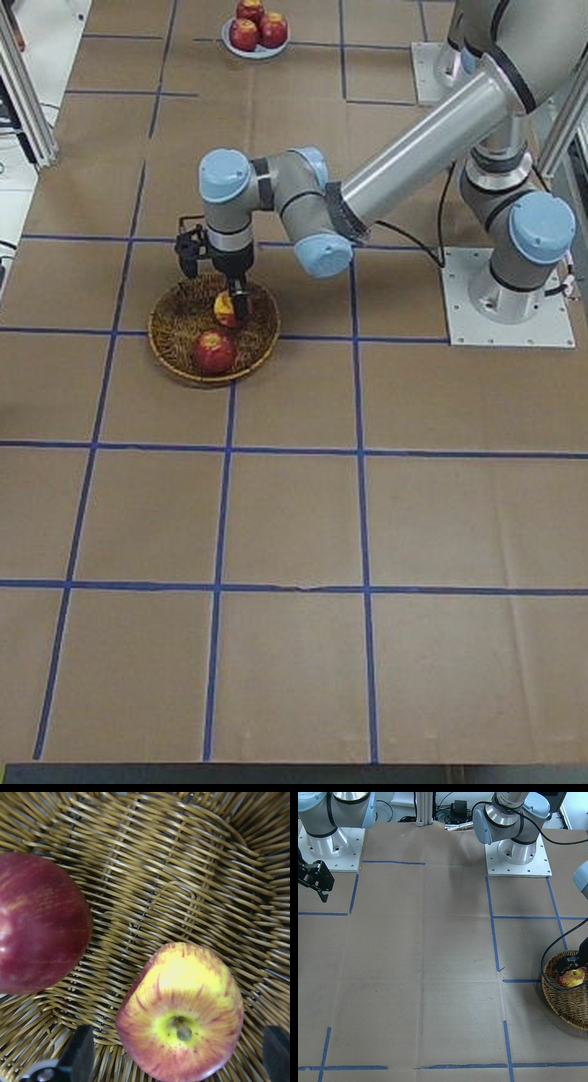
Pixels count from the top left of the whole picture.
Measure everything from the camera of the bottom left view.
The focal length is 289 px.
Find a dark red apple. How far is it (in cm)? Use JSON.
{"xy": [14, 921], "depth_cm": 12.5}
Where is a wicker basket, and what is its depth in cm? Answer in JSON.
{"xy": [196, 873], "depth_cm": 19.7}
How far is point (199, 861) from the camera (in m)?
0.194
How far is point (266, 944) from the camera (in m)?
0.201
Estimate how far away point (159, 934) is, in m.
0.208
